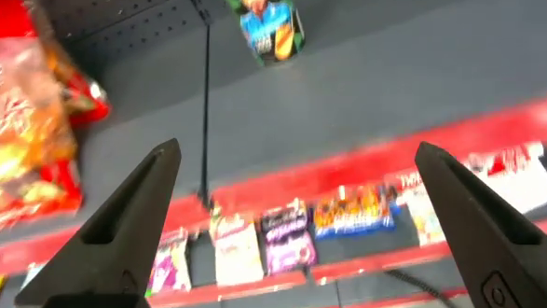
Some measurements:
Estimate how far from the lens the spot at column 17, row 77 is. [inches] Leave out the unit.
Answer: 14.3
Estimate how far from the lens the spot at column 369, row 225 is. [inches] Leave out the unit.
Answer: 24.1
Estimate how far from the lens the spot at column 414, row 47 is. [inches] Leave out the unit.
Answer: 12.3
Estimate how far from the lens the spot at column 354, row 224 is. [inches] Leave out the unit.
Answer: 24.4
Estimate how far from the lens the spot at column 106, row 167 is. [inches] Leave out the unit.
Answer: 15.3
